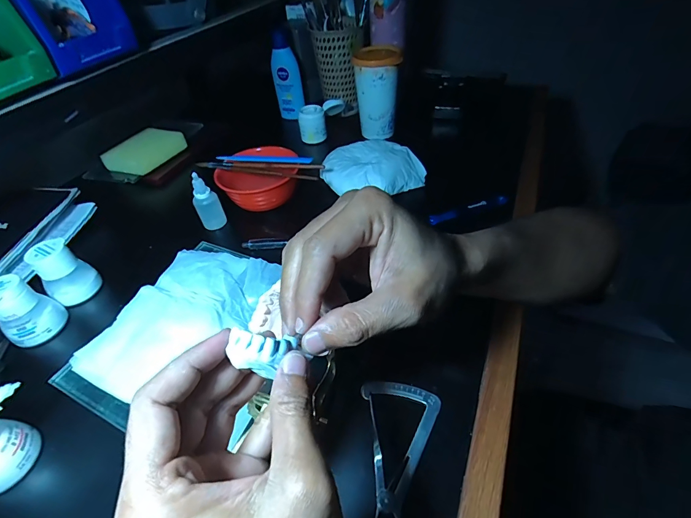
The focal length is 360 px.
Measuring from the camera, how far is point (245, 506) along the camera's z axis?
0.474 feet

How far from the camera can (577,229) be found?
0.32 metres

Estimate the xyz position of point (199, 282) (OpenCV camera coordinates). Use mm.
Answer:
(-151, 24, 373)

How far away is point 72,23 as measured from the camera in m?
0.40

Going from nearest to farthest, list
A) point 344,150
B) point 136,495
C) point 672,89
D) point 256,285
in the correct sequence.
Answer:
1. point 136,495
2. point 256,285
3. point 344,150
4. point 672,89

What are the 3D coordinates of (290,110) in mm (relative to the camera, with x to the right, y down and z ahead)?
(-104, -280, 677)

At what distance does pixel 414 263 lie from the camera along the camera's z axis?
20.4 cm

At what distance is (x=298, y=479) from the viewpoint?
14.3 cm

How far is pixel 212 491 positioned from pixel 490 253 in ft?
0.69

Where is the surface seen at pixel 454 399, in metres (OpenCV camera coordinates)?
(0.087, 0.112, 0.287)

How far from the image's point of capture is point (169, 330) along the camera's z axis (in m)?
0.33

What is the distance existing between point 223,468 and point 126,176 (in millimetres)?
527

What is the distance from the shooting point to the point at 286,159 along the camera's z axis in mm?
477

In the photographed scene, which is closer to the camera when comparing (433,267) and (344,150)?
(433,267)

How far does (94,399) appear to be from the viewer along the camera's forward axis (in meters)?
0.31

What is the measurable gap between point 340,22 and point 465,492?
715 mm

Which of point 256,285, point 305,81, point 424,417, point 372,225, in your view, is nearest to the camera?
point 372,225

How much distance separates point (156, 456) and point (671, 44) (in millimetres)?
967

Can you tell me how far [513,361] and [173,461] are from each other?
254mm

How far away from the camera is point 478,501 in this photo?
0.23 metres

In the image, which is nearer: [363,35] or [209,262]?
[209,262]

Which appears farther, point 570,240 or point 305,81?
point 305,81

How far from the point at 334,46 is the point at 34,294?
21.12 inches
